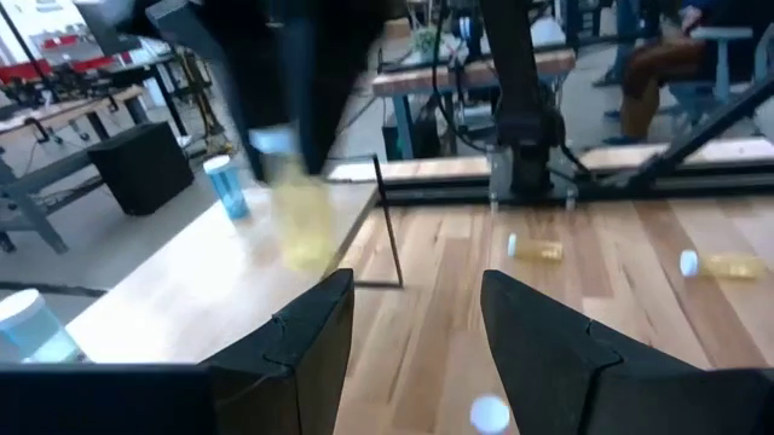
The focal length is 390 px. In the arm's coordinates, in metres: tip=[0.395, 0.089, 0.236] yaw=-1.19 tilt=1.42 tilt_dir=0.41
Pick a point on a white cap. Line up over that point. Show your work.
White cap: at (22, 303)
Spot straight below the gripper: below the image
Offset right in the image ≈ -0.242 m
Offset up in the image ≈ 0.090 m
Image right, in the arm's axes = (cos(yaw), sin(yaw)) = (cos(-1.19), sin(-1.19)) = (0.372, -0.928)
Image up, in the arm's axes = (-sin(yaw), cos(yaw)) = (0.928, 0.372)
Move = offset right · image right + offset up · image up = -0.242 · (0.372, -0.928) + 0.090 · (0.928, 0.372) = (-0.007, 0.258) m
Goal = tip + move = (0.395, 0.089) + (-0.007, 0.258) = (0.388, 0.347) m
Length of the move = √((-0.007)² + 0.258²) = 0.258 m
Already lined up (within 0.02 m)? 0.258 ≥ 0.02, so no
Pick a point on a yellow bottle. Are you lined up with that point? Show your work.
Yellow bottle: at (530, 249)
Spot straight below the gripper: below the image
Offset right in the image ≈ 0.121 m
Offset up in the image ≈ 0.323 m
Image right, in the arm's axes = (cos(yaw), sin(yaw)) = (cos(-1.19), sin(-1.19)) = (0.372, -0.928)
Image up, in the arm's axes = (-sin(yaw), cos(yaw)) = (0.928, 0.372)
Move = offset right · image right + offset up · image up = 0.121 · (0.372, -0.928) + 0.323 · (0.928, 0.372) = (0.345, 0.008) m
Goal = tip + move = (0.395, 0.089) + (0.345, 0.008) = (0.740, 0.097) m
Length of the move = √(0.345² + 0.008²) = 0.345 m
Lined up (within 0.02 m)? 0.345 ≥ 0.02, so no
